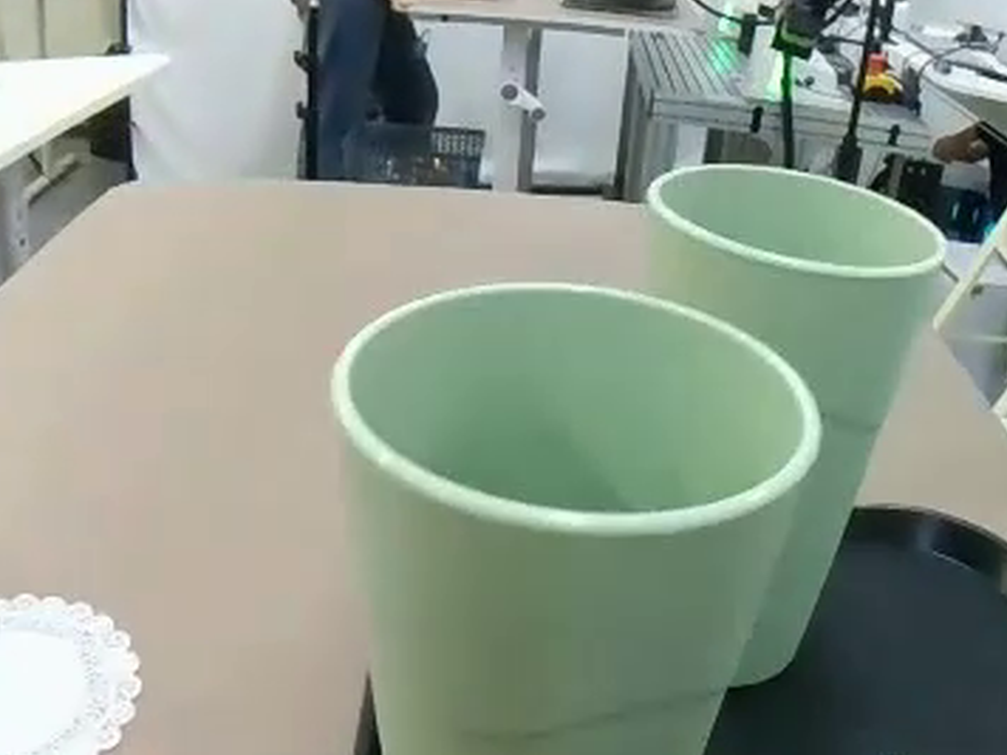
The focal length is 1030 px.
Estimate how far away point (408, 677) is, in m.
0.18
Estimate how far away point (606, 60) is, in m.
2.88
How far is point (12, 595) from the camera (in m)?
0.34
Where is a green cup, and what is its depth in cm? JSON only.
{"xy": [581, 459], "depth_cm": 23.3}
